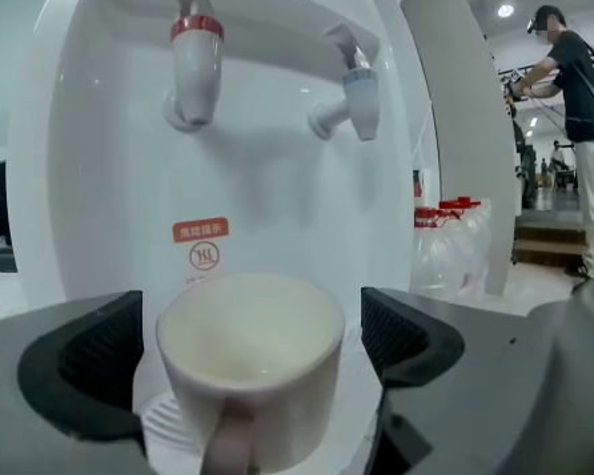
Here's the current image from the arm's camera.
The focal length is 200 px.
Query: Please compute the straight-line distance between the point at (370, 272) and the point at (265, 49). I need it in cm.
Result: 21.1 cm
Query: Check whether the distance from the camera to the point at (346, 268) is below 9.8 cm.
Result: no
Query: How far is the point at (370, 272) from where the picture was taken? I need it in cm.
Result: 20.1 cm
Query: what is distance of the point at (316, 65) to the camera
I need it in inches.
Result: 5.0 in
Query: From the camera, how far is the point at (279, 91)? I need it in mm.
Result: 115 mm
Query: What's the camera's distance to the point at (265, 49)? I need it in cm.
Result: 10.0 cm
